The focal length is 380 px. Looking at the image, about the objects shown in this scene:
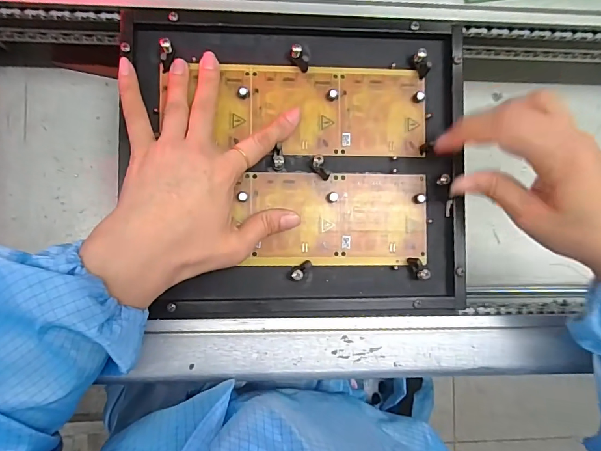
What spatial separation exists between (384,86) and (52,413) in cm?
33.0

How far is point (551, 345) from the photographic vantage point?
1.039 feet

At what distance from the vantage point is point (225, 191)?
0.26 metres

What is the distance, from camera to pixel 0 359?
19.9 centimetres

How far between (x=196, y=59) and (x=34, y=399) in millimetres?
256

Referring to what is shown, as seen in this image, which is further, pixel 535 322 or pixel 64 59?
pixel 64 59

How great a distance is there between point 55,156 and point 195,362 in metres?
0.27

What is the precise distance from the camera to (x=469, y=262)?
0.46m

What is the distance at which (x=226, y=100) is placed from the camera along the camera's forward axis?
0.30 m

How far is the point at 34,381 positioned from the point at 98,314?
5.9cm

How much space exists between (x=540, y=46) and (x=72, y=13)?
0.40m

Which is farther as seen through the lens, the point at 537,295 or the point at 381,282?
the point at 537,295

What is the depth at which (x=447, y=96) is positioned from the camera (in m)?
0.33

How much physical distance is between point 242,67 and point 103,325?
0.22m

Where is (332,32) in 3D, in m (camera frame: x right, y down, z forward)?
(0.025, -0.155, 0.316)

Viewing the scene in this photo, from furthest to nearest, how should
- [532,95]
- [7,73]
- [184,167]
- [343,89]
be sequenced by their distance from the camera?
[7,73] > [343,89] > [532,95] > [184,167]

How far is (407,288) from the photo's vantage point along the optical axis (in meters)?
0.32

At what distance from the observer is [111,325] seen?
0.20m

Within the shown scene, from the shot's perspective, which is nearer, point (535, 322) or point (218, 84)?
point (218, 84)

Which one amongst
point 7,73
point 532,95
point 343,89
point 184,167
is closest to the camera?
point 184,167

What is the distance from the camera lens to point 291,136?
1.009 ft

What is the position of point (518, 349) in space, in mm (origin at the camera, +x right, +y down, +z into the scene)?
(174, 100, 319)

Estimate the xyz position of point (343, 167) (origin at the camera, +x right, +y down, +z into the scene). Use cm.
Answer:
(3.3, -4.7, 31.5)
